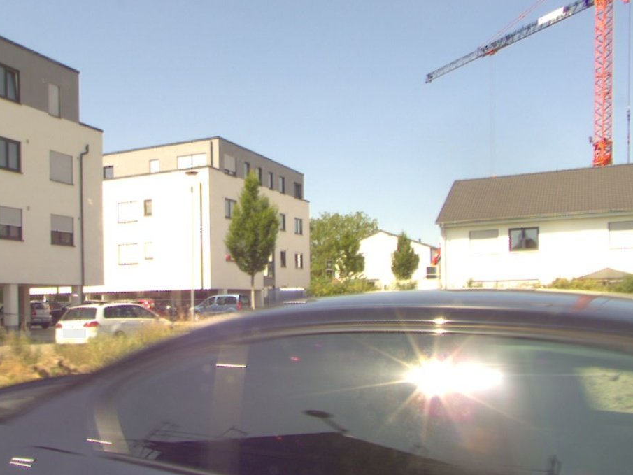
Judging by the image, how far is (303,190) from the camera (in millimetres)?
62385

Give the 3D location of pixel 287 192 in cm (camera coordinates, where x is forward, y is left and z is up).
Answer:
(5841, 265, 356)

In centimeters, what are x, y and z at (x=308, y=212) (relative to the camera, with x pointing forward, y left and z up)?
(6331, 91, 213)

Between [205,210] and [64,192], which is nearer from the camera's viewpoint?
[64,192]

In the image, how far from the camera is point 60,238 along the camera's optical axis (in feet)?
101

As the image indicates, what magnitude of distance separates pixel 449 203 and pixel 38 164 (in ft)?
87.7

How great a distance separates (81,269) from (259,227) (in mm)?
9636

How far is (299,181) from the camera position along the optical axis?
6148 cm

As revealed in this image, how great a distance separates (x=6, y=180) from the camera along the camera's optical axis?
2751 centimetres

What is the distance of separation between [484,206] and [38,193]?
27041mm

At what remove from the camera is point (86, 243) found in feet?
106

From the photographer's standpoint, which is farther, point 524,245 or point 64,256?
point 524,245

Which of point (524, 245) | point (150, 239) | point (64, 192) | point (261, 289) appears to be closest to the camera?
point (64, 192)

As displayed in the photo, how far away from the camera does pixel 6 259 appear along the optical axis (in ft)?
89.2

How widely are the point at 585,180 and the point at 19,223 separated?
110 ft

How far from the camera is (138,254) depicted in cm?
4659

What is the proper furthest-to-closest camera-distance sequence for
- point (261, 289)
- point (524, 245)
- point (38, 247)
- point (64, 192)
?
point (261, 289) → point (524, 245) → point (64, 192) → point (38, 247)

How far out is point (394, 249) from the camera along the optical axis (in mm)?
70241

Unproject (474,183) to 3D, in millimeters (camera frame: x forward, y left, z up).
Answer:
(49364, -10185, 3313)

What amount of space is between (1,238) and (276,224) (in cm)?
1156

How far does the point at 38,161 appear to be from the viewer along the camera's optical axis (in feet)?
96.7

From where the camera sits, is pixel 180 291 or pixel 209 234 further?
pixel 180 291

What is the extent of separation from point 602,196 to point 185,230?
81.0 feet
